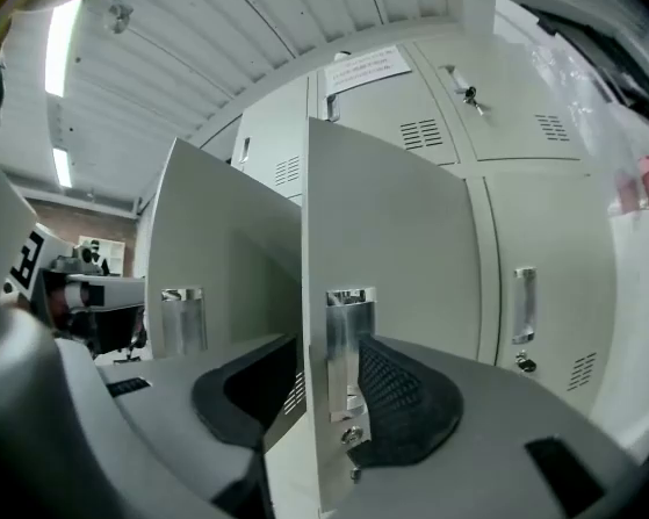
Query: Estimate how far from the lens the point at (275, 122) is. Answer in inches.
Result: 15.9in
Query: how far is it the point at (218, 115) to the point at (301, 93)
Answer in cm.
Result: 170.3cm
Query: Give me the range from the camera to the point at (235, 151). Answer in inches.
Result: 18.9in
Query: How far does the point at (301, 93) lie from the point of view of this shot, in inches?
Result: 14.7in
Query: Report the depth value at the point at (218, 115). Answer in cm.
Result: 130.8cm
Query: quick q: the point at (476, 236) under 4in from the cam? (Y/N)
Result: N
